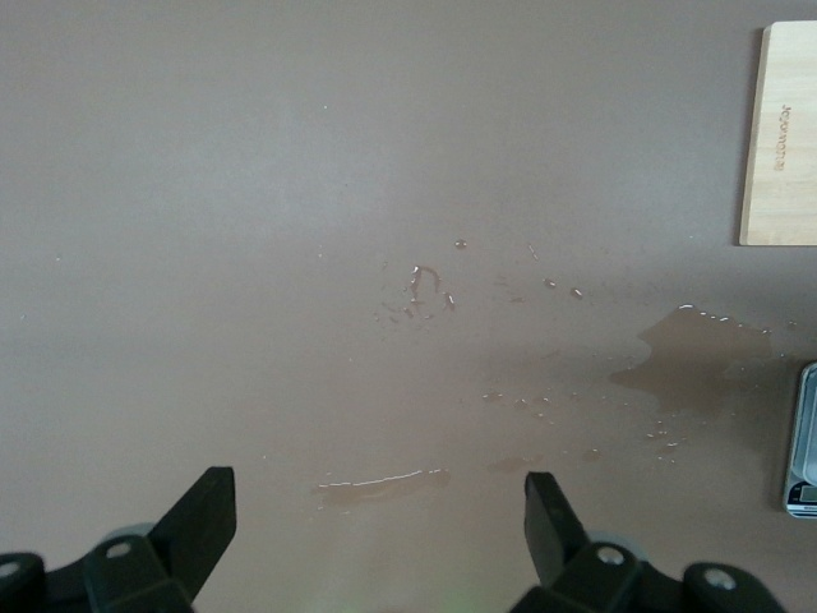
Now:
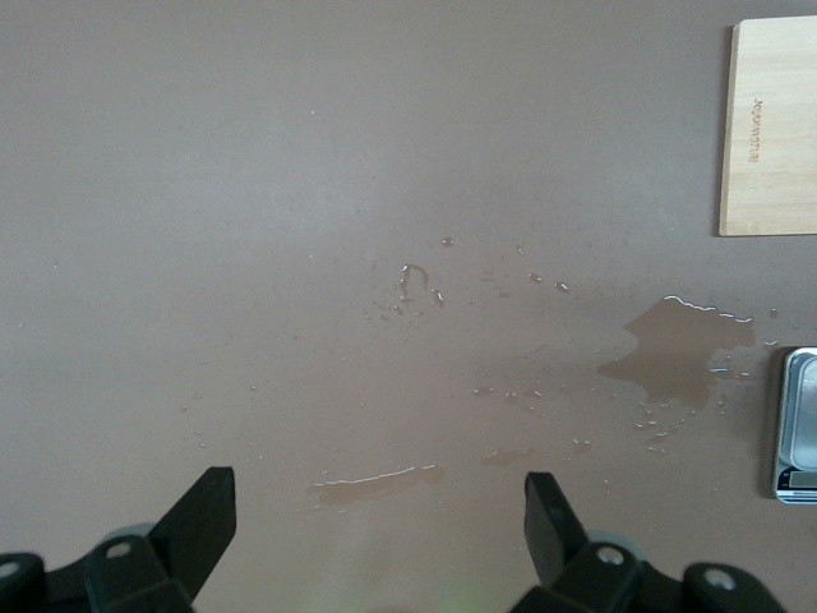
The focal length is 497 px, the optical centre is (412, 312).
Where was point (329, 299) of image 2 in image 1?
[338, 299]
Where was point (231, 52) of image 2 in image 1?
[242, 42]
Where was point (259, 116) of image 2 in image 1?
[270, 110]
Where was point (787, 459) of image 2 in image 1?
[799, 473]
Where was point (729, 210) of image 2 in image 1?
[751, 219]
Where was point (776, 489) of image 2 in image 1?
[787, 503]
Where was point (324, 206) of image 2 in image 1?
[335, 204]
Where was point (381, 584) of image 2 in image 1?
[382, 587]
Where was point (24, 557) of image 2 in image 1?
on the gripper
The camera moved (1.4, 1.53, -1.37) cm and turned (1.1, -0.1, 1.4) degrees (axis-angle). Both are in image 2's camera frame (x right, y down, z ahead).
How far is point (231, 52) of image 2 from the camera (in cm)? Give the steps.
Match in image 1: (242, 42)
Lens distortion: small
Corrected for the turn = (242, 42) rotated by (-1.1, 0.1, -1.4) degrees = (238, 59)
Parallax in x = 238 - 231 = 7 px, too small to triangulate
Depth by eye ≈ 59.5 cm
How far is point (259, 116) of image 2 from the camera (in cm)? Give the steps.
Match in image 1: (270, 110)
Lens distortion: small
Corrected for the turn = (270, 110) rotated by (-1.1, 0.1, -1.4) degrees = (267, 125)
Parallax in y = 125 - 116 = 9 px, too small to triangulate
Depth by eye ≈ 60.5 cm
